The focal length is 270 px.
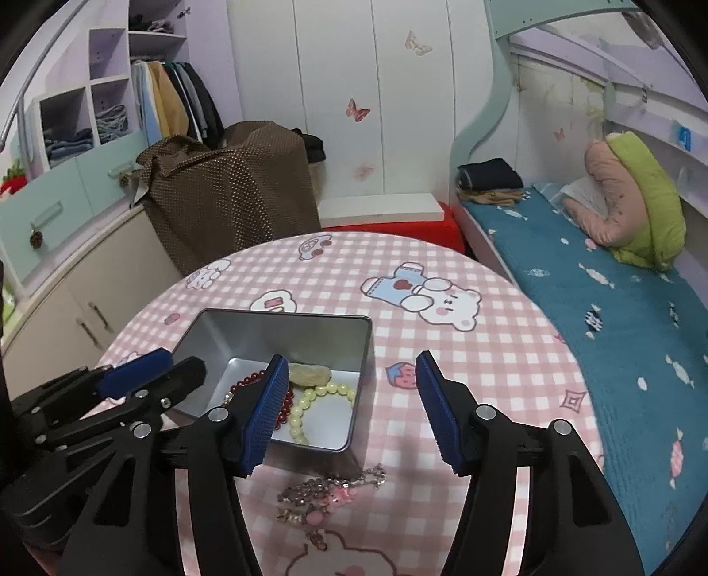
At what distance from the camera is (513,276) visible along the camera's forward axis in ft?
2.579

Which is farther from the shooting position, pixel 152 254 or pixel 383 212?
pixel 383 212

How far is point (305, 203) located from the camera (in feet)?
3.603

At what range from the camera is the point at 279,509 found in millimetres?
140

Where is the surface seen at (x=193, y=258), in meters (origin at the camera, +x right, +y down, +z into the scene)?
(-0.616, -0.143, 0.953)

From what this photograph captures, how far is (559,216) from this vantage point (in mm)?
1052

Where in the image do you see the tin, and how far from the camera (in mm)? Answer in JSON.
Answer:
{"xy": [283, 336], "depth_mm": 212}

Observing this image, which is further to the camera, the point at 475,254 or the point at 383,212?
the point at 383,212

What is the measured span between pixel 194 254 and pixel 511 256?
3.870ft

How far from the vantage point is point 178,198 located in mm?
770

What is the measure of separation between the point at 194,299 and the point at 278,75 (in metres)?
1.381

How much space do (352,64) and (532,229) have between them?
1181 millimetres

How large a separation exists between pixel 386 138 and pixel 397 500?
1.517m

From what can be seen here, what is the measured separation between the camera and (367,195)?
151.3 cm

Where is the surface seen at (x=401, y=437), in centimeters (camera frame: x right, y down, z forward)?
(3.8, 10.4, 17.7)

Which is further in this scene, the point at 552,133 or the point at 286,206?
the point at 552,133

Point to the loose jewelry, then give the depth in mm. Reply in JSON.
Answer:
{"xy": [332, 490], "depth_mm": 146}

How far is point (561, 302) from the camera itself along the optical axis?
2.056 ft

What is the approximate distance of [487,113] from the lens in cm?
109.4
